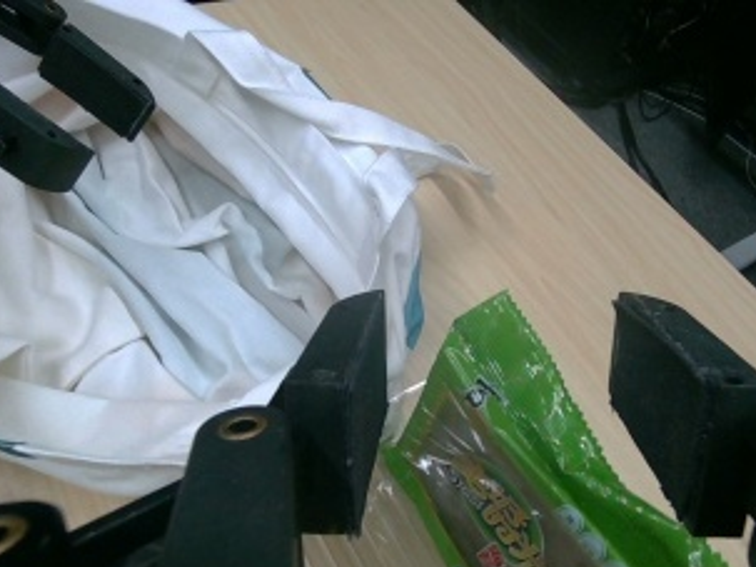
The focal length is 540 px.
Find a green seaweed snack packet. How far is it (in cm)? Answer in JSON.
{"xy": [540, 528], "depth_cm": 18.6}
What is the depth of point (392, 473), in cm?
28.6
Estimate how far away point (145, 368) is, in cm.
27.1
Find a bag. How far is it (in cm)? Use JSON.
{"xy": [133, 293], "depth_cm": 28.5}
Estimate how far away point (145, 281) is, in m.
0.285
